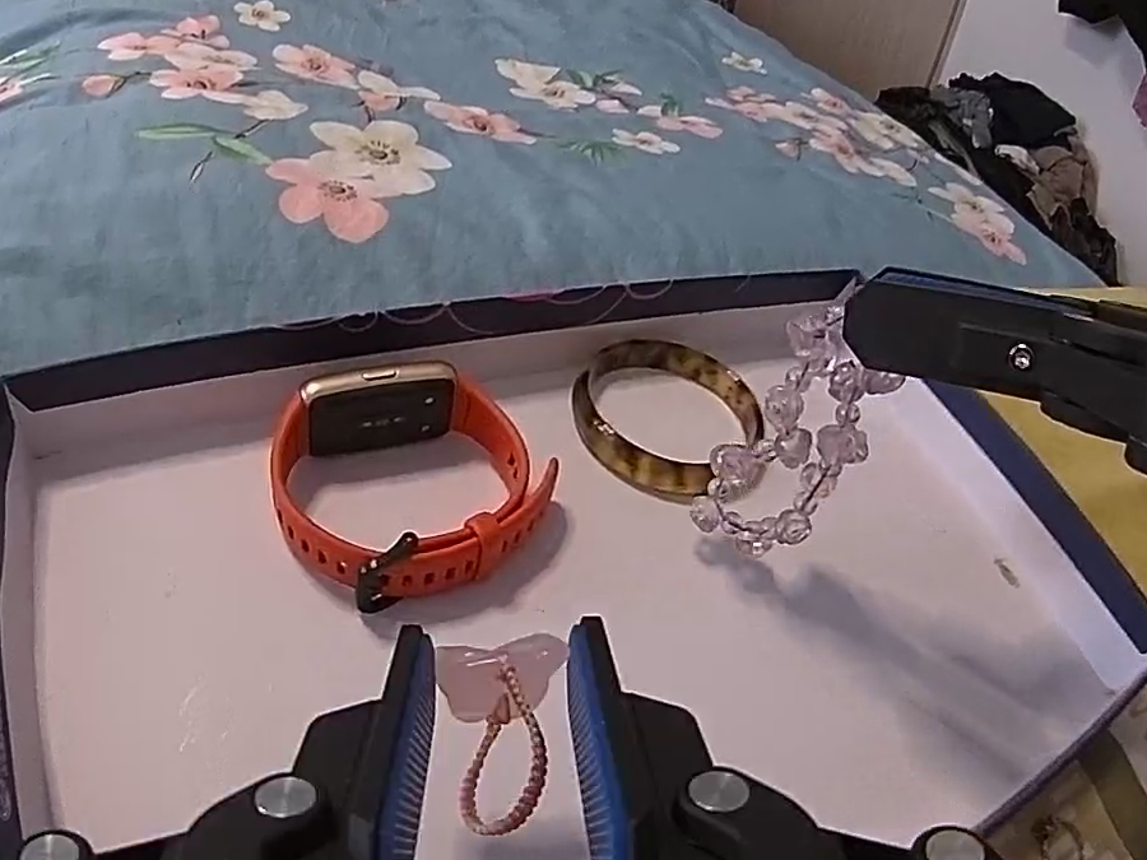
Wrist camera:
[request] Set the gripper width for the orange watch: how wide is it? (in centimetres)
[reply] 6.7
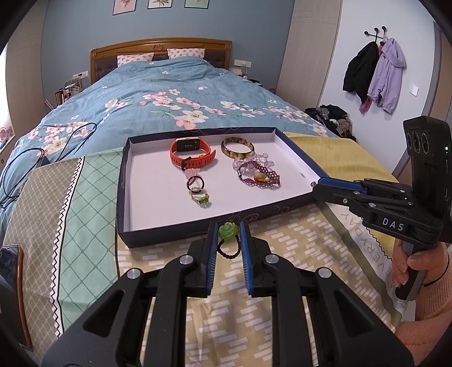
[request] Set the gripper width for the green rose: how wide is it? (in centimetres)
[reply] 1.5
